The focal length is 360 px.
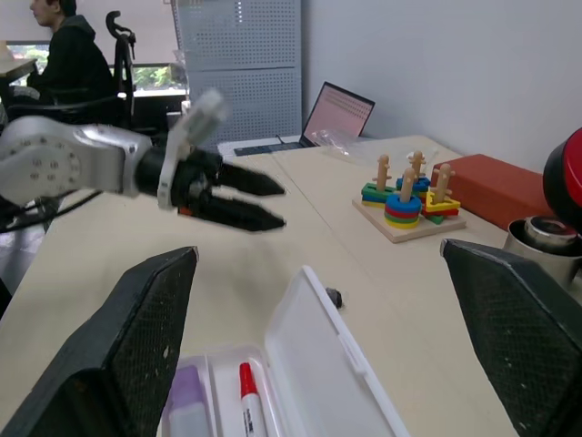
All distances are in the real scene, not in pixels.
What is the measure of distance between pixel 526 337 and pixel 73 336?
83 millimetres

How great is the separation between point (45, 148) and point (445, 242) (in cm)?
31.7

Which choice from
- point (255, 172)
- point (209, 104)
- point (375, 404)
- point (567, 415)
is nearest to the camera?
point (567, 415)

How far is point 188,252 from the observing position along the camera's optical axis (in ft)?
0.317

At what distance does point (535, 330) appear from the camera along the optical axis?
0.065m

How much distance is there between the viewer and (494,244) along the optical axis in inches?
19.59

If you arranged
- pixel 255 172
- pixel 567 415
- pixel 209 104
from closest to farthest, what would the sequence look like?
pixel 567 415 → pixel 209 104 → pixel 255 172

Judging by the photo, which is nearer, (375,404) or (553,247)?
(375,404)

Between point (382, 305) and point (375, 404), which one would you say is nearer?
point (375, 404)

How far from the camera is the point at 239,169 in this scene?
0.363m

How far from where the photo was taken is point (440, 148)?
810 millimetres

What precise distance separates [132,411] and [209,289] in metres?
0.363

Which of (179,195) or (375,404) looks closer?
(375,404)

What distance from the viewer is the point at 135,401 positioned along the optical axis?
0.064 meters

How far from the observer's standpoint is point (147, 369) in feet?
0.225

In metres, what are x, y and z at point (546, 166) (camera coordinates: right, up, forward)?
(0.329, 0.068, 0.450)

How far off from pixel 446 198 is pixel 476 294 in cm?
49.1

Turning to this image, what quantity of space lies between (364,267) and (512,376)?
1.267 ft

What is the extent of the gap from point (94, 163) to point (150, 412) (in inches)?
11.51

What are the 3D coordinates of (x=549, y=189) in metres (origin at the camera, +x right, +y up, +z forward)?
(0.319, 0.037, 0.432)

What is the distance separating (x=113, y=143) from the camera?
0.314 meters

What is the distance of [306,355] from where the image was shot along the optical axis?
27.1 centimetres

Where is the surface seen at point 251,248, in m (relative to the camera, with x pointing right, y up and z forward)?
(-0.048, -0.039, 0.486)
